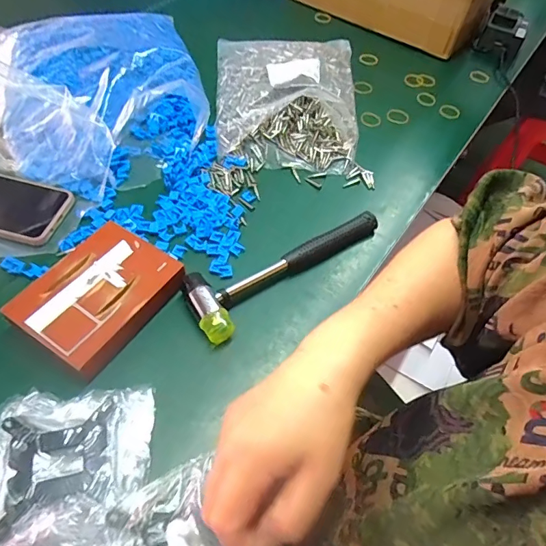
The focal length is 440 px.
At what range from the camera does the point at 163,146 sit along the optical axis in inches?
22.81

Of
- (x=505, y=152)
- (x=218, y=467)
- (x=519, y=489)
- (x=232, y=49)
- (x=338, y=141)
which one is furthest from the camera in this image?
(x=505, y=152)

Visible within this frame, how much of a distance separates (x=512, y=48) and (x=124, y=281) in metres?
0.785

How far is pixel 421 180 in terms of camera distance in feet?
1.966

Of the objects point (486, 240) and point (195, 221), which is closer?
point (486, 240)

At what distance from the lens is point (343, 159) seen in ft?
1.962

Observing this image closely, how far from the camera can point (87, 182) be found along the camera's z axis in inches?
20.81

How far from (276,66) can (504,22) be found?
1.507 ft

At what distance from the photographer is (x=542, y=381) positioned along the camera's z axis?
226mm

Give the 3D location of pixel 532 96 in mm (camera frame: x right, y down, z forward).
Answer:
(711, -484, 1196)

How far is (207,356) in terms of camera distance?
0.419 m

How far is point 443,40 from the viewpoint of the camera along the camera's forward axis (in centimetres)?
75.0

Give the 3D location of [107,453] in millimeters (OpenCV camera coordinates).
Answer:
(-130, 142, 343)

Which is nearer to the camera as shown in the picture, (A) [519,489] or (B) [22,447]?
(A) [519,489]

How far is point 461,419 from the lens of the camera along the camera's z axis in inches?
10.55

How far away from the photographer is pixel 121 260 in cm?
44.0

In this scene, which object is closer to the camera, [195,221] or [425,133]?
[195,221]

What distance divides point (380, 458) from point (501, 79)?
0.731m

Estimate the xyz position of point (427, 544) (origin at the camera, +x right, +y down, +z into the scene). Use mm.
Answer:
(81, 141, 227)

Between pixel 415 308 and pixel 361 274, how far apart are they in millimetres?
153

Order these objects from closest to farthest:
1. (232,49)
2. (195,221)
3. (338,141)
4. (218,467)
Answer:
1. (218,467)
2. (195,221)
3. (338,141)
4. (232,49)

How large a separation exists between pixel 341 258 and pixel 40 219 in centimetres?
42.9

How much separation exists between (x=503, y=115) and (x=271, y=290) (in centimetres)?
117.3
